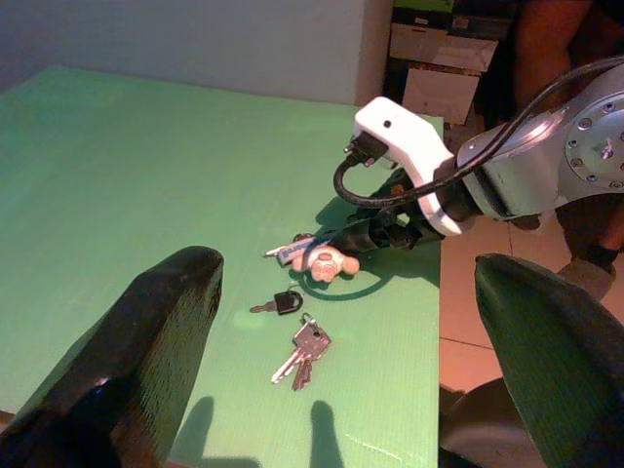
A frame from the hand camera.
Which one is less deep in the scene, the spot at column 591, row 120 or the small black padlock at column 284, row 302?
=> spot at column 591, row 120
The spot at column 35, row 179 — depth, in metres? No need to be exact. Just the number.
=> 0.40
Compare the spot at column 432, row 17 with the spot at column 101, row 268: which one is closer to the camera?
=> spot at column 101, row 268
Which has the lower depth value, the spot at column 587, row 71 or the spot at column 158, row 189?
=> spot at column 587, row 71
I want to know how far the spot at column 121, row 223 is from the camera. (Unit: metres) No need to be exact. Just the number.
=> 0.36
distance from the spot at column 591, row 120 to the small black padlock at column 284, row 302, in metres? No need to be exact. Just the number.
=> 0.23
